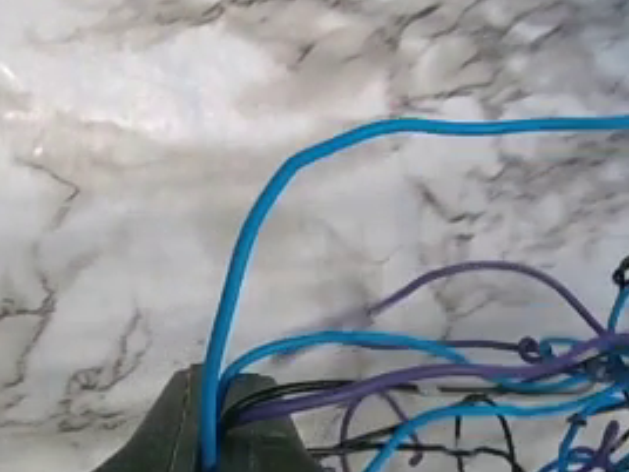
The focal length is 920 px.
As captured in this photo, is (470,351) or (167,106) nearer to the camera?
(167,106)

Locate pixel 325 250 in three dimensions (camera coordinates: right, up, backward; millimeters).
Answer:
(3, -4, -274)

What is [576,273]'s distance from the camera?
1.137 ft

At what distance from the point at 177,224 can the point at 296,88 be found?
0.056 metres

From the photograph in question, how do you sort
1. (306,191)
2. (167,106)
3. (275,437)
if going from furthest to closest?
1. (306,191)
2. (167,106)
3. (275,437)

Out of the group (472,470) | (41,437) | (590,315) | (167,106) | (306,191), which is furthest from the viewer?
(590,315)

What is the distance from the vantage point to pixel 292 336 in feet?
0.870

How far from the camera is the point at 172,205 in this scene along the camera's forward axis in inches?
9.55

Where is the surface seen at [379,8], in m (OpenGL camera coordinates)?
(0.020, 0.070, -0.289)

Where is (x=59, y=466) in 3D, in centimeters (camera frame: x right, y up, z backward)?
(-6.3, -5.7, -22.1)

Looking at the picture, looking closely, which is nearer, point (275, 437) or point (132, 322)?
point (275, 437)

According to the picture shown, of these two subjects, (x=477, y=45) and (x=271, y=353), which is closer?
(x=271, y=353)

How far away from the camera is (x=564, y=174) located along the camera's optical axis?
0.343 meters

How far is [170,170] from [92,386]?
60 millimetres

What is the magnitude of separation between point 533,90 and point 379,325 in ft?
0.357

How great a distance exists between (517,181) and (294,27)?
105mm

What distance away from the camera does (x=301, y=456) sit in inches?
4.05

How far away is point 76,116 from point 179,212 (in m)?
0.037

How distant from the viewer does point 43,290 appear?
0.722 ft

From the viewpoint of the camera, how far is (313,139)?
27.2cm

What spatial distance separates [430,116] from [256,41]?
0.227ft

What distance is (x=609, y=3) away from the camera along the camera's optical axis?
14.23 inches

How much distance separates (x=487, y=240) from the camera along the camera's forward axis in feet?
1.040
